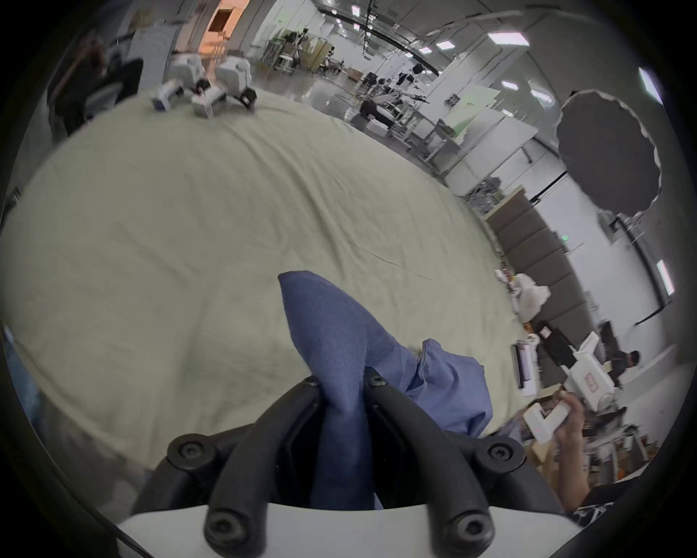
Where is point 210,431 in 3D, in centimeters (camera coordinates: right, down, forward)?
(-13.8, 15.2, 13.7)

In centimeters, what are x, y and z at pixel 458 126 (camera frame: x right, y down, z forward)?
(192.2, -267.7, 262.2)

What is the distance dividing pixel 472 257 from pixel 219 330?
79.2cm

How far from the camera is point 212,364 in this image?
0.567 ft

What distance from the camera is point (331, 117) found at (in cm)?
73.7

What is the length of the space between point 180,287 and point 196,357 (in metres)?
0.082

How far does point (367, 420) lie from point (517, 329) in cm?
89.5

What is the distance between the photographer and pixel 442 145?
10.444 feet

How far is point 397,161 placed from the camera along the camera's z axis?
80.2 cm

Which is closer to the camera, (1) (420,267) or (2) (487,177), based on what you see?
(1) (420,267)

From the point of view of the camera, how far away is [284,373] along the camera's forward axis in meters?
0.208

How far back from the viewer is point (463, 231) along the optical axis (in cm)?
77.0

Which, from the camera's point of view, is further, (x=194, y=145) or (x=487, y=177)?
(x=487, y=177)

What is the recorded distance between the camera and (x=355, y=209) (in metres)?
0.429

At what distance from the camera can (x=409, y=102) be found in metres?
2.760

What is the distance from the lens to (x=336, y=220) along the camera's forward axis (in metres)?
0.378

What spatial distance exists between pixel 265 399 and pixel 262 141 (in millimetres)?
521

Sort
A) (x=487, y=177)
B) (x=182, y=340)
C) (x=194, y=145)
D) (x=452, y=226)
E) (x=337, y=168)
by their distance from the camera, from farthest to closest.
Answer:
1. (x=487, y=177)
2. (x=452, y=226)
3. (x=337, y=168)
4. (x=194, y=145)
5. (x=182, y=340)

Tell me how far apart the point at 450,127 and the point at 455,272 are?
12.122ft

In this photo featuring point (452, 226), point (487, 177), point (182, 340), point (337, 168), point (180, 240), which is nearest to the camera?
point (182, 340)

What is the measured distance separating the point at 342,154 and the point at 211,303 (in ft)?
1.834

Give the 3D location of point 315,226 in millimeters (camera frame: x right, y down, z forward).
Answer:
(-57, -90, 340)

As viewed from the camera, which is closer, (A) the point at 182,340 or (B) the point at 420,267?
(A) the point at 182,340
